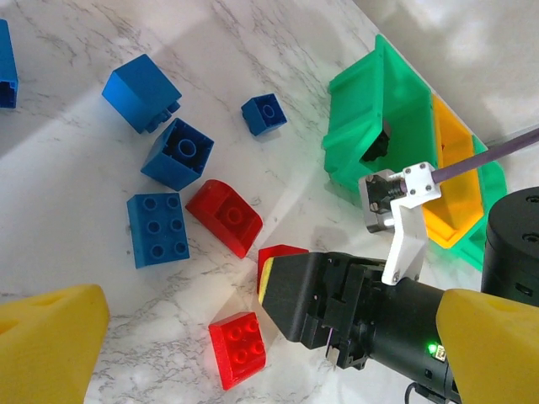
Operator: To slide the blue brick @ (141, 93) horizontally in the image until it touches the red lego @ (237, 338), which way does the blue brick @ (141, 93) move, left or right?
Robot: right
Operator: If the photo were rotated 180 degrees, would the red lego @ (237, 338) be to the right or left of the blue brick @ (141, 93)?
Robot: left
